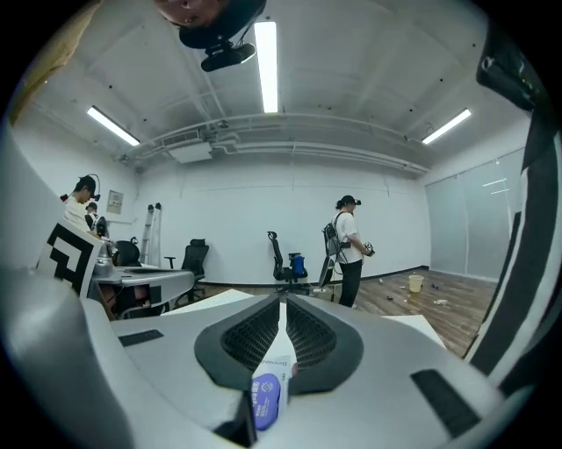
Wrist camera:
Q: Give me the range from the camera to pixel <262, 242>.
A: 2.53 meters
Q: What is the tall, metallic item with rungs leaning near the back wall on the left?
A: It is a ladder.
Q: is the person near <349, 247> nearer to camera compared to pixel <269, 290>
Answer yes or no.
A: yes
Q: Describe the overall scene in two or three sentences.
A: This is a wide fisheye view of a white-walled room with long ceiling lights, exposed pipes and a wood-look floor. A person wearing a cap and a backpack stands near the middle, while others are by a desk on the left. Office chairs and a ladder stand near the back wall, and a pale bucket sits on the floor to the right among scattered small items.
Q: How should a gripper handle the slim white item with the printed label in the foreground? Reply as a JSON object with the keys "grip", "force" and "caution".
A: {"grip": "close the jaws around the wider labelled part", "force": "light to moderate", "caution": "avoid squeezing hard or bending the narrow end"}
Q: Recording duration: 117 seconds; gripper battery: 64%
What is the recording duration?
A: The recording duration is 117 seconds.
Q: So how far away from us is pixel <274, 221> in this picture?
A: 2.58 meters
